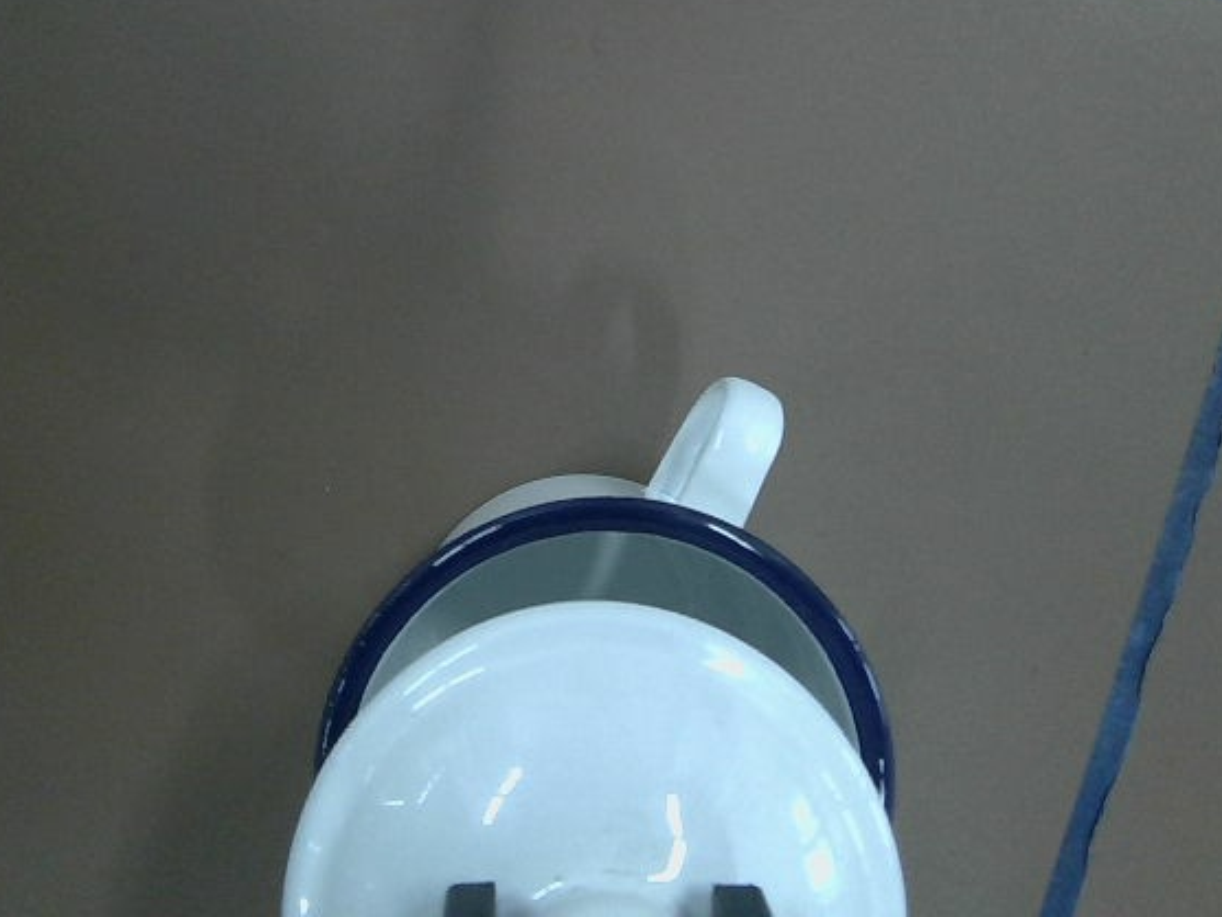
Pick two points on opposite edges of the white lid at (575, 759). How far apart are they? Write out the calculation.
Actual span ≈ 8.3 cm
Opposite edges: (327, 759), (858, 759)
Apparent span = 858 − 327 = 531 px
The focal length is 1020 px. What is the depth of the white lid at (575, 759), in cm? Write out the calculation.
Depth = focal length × actual span ÷ apparent span = 1020 × 8.3 ÷ 531 = 15.9 cm
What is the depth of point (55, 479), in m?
0.292
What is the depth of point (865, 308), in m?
0.290
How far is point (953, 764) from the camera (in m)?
0.295
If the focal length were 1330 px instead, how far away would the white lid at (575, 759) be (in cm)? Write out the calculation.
Depth = focal length × actual span ÷ apparent span = 1330 × 8.3 ÷ 531 = 20.8 cm
